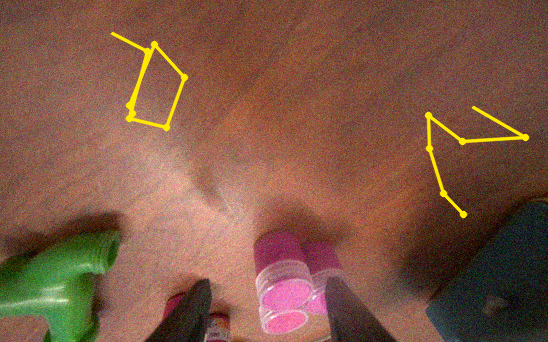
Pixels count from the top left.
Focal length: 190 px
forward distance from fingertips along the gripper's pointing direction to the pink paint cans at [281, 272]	0.01m
